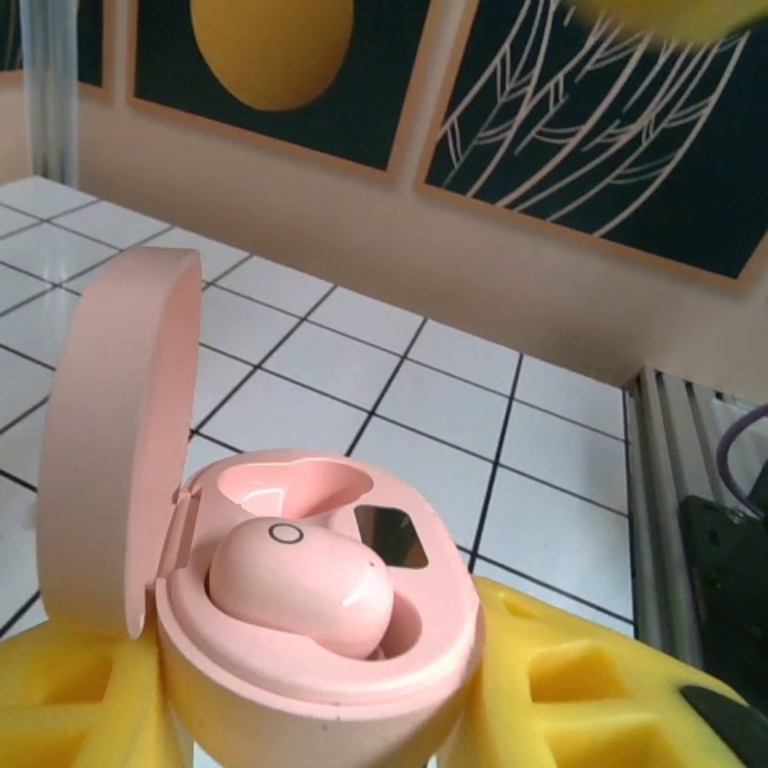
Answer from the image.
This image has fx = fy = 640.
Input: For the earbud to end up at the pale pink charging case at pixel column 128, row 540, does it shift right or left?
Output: left
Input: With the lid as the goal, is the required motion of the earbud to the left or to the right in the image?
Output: left
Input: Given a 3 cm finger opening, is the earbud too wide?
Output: no
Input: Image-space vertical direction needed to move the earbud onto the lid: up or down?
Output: up
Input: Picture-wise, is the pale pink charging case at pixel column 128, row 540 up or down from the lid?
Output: down
